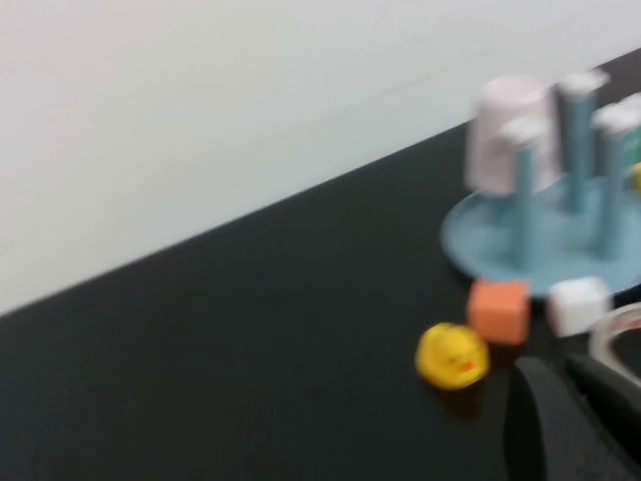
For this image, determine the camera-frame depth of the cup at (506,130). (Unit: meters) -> Approx. 0.450 meters
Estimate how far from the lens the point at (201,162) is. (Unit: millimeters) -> Approx. 601 millimeters
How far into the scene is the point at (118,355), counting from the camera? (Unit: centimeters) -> Approx. 50.2 centimeters
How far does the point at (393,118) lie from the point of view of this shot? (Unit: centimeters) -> Approx. 69.0 centimeters
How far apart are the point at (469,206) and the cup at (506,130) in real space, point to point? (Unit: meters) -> Approx. 0.144 meters
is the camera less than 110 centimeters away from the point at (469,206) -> Yes
